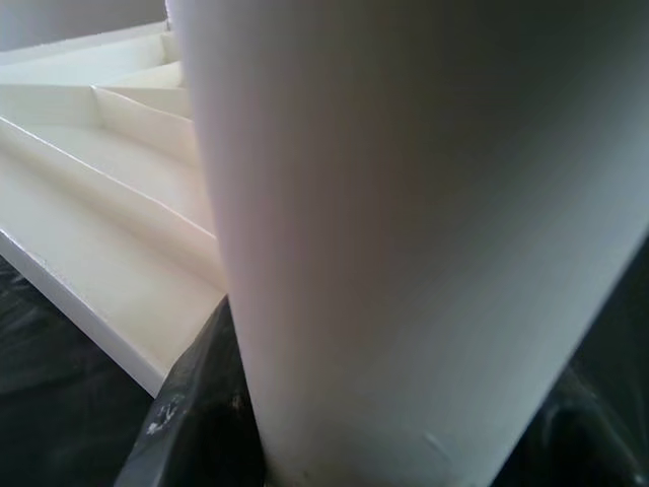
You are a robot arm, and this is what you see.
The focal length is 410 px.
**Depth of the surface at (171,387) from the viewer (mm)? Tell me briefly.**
The distance from the camera to the surface at (171,387) is 62 mm.

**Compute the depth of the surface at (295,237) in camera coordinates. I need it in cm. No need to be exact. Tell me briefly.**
In camera coordinates, the surface at (295,237) has a depth of 6 cm.

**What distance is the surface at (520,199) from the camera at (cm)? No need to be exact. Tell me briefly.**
The surface at (520,199) is at a depth of 5 cm.

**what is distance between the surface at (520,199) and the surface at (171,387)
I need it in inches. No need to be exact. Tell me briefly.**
A string stretched from the surface at (520,199) to the surface at (171,387) would measure 2 in.

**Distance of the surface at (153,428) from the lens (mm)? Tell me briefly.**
The camera sees the surface at (153,428) at a depth of 58 mm.

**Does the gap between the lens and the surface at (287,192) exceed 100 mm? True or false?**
False

